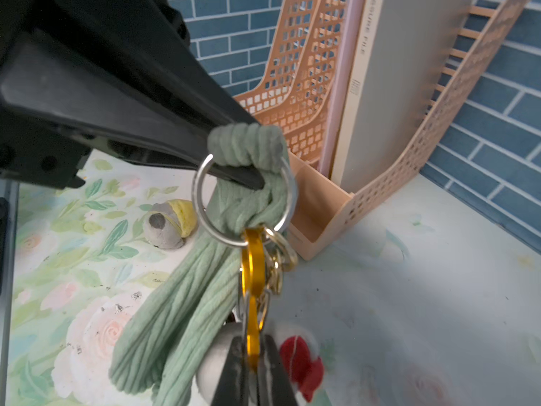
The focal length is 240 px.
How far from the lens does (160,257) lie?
0.350 metres

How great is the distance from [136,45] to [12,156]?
0.183 feet

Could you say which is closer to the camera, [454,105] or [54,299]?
[54,299]

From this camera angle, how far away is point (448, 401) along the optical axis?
27.8 cm

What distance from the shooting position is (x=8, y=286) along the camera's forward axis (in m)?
0.299

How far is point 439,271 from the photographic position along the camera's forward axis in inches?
15.19

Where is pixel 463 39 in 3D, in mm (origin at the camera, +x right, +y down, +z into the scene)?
(281, -225, 391)

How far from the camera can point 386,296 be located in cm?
35.0

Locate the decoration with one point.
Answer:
[297, 353]

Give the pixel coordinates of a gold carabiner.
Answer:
(251, 268)

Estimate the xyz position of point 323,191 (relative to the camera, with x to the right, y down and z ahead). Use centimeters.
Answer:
(7.4, -1.5, 35.5)

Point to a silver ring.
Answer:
(204, 193)

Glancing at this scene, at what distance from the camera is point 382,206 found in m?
0.464

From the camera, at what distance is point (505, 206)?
0.461m

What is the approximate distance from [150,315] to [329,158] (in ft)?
0.936

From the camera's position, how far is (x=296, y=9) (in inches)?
19.08

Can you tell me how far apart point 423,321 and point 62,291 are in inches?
19.25

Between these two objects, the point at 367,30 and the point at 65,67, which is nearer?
the point at 65,67

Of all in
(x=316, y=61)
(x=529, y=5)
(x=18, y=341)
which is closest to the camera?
(x=18, y=341)

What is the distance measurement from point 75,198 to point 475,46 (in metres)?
0.625
